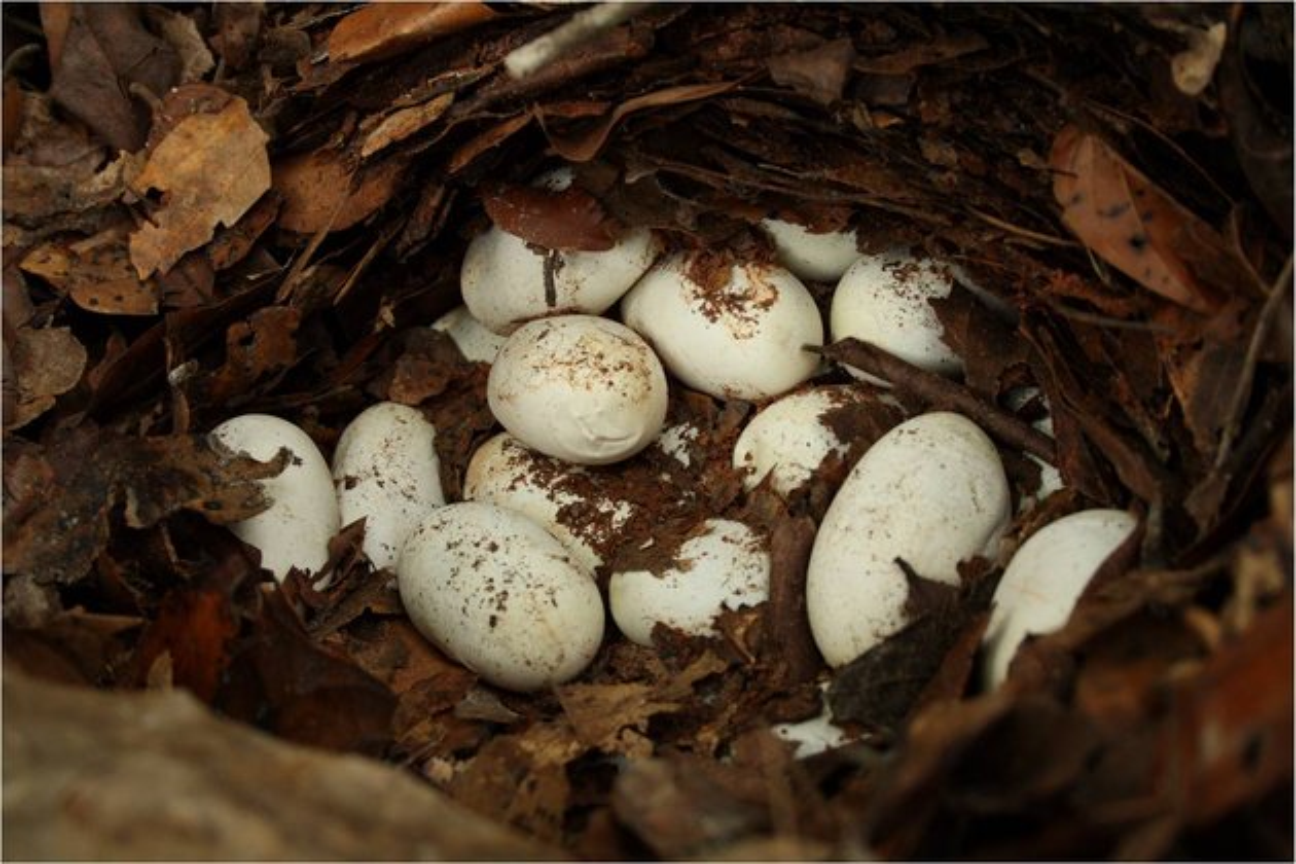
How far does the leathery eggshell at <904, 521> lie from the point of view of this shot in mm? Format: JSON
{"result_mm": 471}
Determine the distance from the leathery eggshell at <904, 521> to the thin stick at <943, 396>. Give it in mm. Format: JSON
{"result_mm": 45}
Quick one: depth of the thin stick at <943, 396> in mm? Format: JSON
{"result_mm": 505}
